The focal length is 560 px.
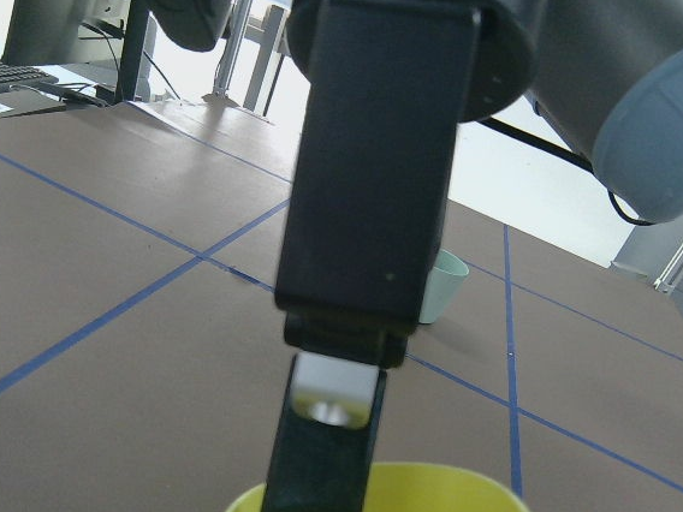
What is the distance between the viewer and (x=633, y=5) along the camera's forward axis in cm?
21.1

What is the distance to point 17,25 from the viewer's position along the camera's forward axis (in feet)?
3.010

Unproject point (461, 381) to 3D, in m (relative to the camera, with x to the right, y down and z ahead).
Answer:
(0.138, 0.145, 0.645)

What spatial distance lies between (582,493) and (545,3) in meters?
0.534

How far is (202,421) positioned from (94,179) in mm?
450

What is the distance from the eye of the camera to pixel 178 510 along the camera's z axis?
36.4cm

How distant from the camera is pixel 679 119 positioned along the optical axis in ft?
0.672

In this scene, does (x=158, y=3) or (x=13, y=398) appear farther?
(x=13, y=398)

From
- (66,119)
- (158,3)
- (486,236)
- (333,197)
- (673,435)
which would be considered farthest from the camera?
(486,236)

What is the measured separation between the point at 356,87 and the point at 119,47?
1.299 m

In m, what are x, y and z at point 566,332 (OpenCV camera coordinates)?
(0.360, 0.122, 0.899)

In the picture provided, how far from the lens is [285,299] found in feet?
0.318

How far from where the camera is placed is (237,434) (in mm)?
443

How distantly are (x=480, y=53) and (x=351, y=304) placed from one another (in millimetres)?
74

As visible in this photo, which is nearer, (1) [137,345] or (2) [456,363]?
(1) [137,345]

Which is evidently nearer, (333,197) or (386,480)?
(333,197)

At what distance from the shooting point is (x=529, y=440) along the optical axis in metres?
0.590

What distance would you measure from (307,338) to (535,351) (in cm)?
74.6

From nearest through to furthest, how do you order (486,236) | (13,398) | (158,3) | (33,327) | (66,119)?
1. (158,3)
2. (13,398)
3. (33,327)
4. (66,119)
5. (486,236)

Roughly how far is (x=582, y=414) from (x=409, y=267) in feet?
2.225

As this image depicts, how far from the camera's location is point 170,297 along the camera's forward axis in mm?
574

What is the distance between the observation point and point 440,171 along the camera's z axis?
0.312ft

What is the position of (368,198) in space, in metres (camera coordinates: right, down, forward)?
(0.004, -0.010, 0.093)
